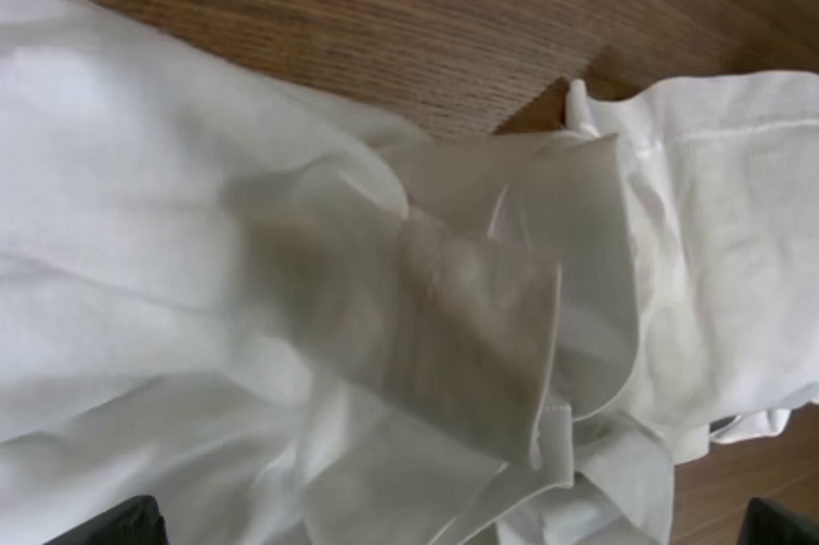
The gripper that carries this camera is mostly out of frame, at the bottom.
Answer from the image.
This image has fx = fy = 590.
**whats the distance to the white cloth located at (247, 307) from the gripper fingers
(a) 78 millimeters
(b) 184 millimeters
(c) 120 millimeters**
(a)

